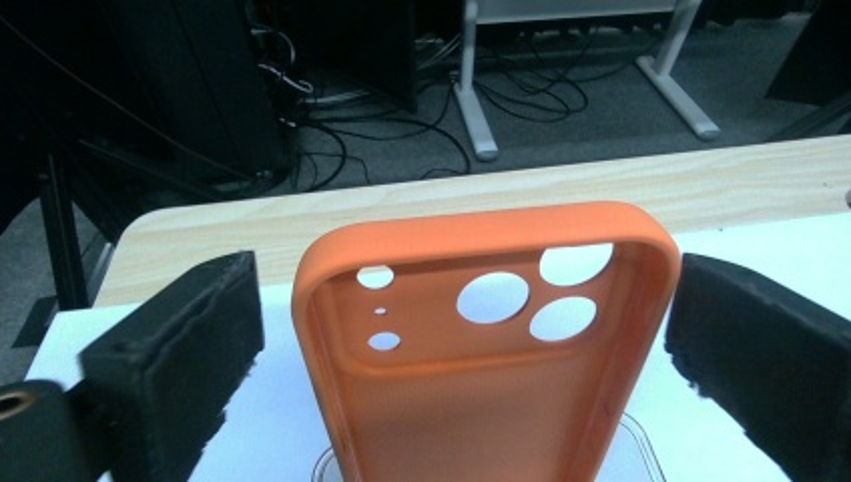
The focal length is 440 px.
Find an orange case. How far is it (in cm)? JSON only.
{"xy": [480, 404], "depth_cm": 11.7}
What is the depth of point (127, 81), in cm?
100.9
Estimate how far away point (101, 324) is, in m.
0.24
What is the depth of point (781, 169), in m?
0.35
